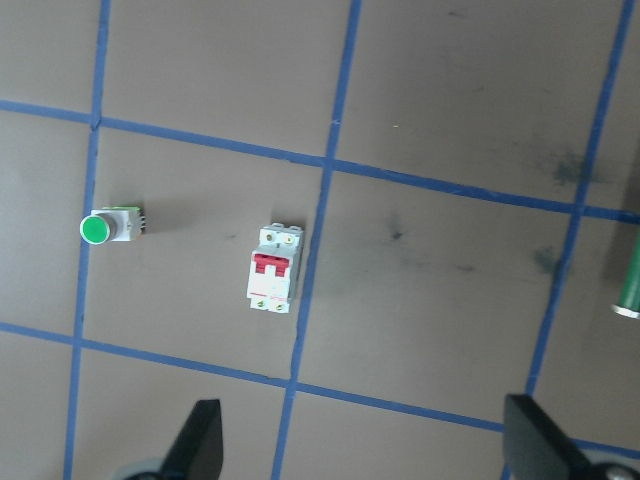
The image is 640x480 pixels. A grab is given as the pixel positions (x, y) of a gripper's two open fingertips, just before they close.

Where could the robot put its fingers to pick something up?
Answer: [[245, 264], [306, 274]]

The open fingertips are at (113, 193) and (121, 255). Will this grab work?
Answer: Yes

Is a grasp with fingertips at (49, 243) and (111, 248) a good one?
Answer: No

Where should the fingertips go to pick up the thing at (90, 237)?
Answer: [[115, 187], [115, 260]]

